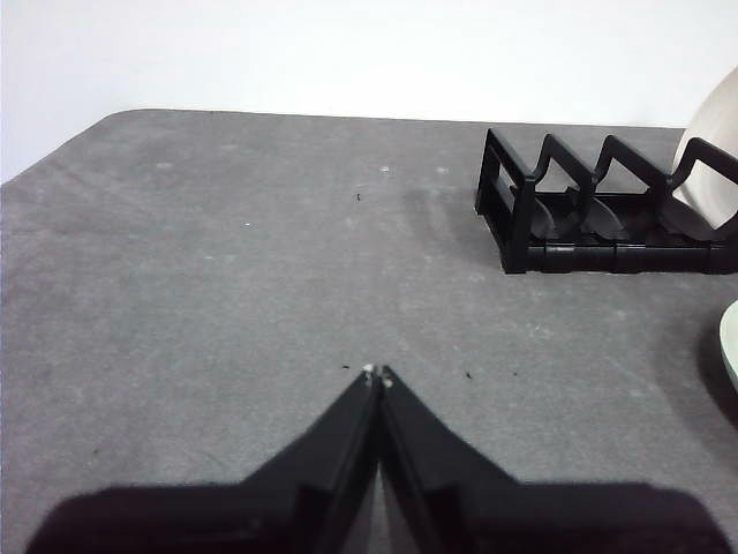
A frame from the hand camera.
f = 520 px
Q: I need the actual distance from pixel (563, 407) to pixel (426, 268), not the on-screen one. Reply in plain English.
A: Around 158 mm, point to point.
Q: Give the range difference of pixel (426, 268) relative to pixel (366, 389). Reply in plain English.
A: 296 mm farther.
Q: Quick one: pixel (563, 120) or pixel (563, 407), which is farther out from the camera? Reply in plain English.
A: Farther: pixel (563, 120)
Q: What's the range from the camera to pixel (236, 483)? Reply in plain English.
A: Roughly 225 mm from the viewpoint.
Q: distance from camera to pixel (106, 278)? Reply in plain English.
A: Roughly 376 mm from the viewpoint.
